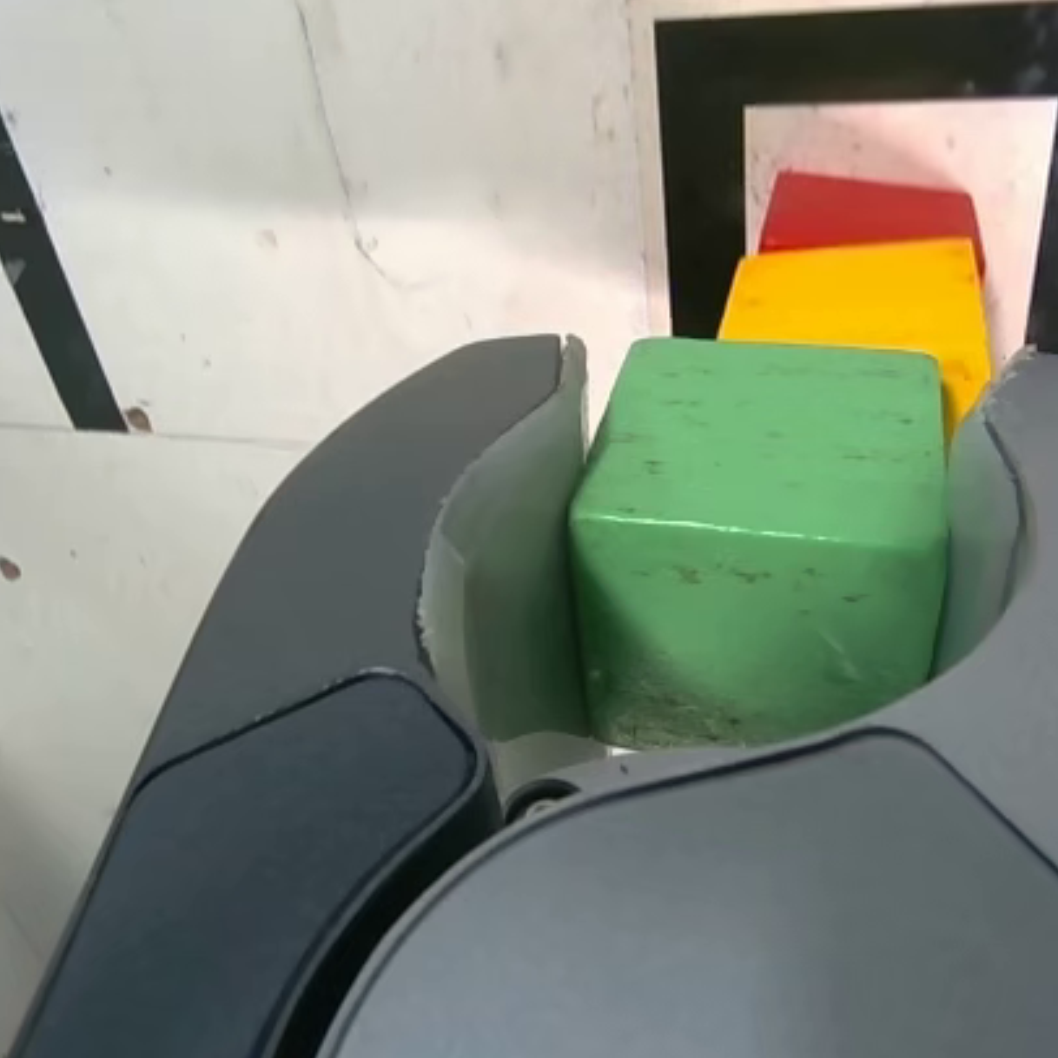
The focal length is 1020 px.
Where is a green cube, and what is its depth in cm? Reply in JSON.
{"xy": [759, 506], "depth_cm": 10.3}
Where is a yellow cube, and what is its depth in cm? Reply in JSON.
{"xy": [905, 298], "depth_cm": 16.1}
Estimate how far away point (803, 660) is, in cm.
10.7
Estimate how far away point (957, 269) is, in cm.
16.5
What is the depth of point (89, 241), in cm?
27.4
